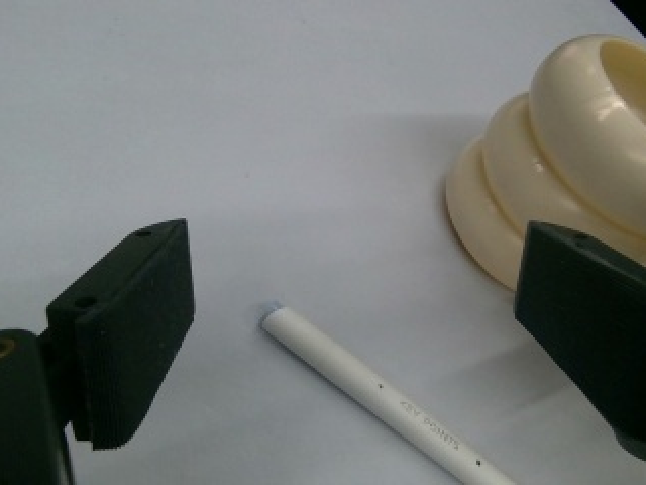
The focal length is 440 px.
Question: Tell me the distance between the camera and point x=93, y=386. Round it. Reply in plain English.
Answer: The camera sees point x=93, y=386 at a depth of 7 cm.

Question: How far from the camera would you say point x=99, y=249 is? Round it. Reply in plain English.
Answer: Relative to the camera, point x=99, y=249 sits at a depth of 16 cm.

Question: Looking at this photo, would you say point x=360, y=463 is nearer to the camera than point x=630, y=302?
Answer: no

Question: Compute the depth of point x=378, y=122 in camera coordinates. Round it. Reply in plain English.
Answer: The estimated depth of point x=378, y=122 from the camera is 26 cm.

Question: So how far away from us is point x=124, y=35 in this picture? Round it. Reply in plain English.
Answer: As far as I can tell, point x=124, y=35 is 22 cm from the camera.

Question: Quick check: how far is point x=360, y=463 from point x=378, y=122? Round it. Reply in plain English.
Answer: Point x=360, y=463 and point x=378, y=122 sit about 18 cm from each other.

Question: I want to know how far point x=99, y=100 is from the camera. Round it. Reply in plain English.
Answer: In this image, the depth of point x=99, y=100 is roughly 19 cm.

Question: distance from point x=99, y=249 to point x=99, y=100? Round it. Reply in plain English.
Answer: The distance separating point x=99, y=249 and point x=99, y=100 is roughly 8 cm.

